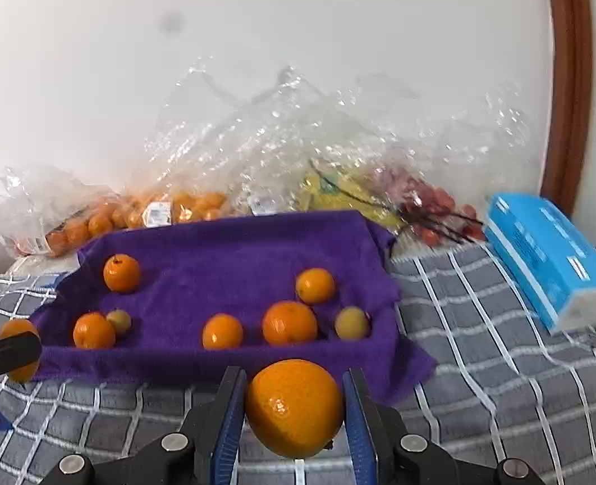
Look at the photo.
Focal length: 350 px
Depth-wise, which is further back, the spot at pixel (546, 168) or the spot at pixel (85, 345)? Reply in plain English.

That would be the spot at pixel (546, 168).

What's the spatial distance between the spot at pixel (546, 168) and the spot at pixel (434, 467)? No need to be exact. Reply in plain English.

About 0.64 m apart.

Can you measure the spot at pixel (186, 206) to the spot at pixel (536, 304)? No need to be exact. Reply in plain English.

It's about 0.43 m.

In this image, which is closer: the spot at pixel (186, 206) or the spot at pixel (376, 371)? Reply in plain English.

Should be the spot at pixel (376, 371).

